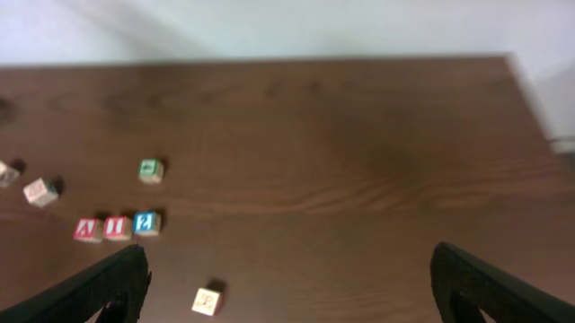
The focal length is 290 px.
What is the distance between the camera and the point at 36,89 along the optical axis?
1.981 ft

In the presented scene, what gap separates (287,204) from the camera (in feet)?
1.65

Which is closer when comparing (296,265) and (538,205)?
(296,265)

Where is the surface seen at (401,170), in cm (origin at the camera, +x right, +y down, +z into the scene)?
(21.3, 2.0, 53.3)

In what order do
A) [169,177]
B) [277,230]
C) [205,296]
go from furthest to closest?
[169,177], [277,230], [205,296]

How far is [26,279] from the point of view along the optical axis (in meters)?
0.45

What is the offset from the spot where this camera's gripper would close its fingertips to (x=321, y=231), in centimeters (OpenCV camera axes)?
(6.1, 8.3, 39.0)

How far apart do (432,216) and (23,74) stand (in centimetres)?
87.1

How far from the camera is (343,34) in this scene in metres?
0.62

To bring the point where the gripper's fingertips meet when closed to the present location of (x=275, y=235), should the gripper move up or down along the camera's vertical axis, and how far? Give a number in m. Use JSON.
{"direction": "down", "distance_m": 0.090}

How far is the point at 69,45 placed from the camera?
0.62 metres

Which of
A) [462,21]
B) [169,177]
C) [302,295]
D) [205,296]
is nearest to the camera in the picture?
[205,296]

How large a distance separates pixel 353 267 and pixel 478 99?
446mm

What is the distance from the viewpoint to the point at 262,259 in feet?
1.52

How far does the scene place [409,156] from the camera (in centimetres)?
54.6

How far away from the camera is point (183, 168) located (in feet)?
1.74

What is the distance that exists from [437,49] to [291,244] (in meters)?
0.55

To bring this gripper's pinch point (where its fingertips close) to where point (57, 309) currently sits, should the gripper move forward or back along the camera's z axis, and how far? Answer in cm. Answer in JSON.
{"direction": "back", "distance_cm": 3.2}

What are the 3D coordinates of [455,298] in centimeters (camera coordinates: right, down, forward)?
(4.7, 3.8, 7.9)

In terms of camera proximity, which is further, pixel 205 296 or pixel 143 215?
pixel 143 215

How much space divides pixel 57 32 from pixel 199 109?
0.34m

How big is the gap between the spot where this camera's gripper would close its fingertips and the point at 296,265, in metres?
0.39

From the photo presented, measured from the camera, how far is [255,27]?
60.3cm

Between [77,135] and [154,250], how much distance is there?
0.939ft

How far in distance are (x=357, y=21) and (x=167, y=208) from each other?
0.52 m

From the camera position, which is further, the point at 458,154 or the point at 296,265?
the point at 458,154

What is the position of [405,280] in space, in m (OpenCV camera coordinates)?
(0.189, 0.188, 0.452)
